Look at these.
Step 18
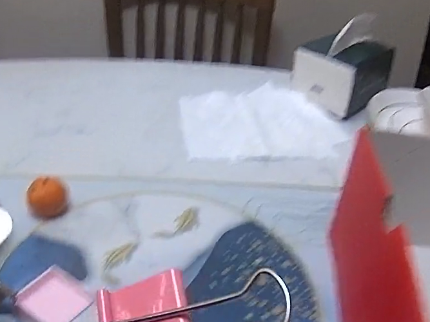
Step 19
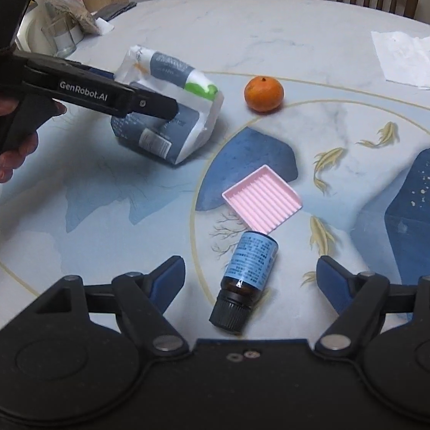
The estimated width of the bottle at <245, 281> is 25mm.
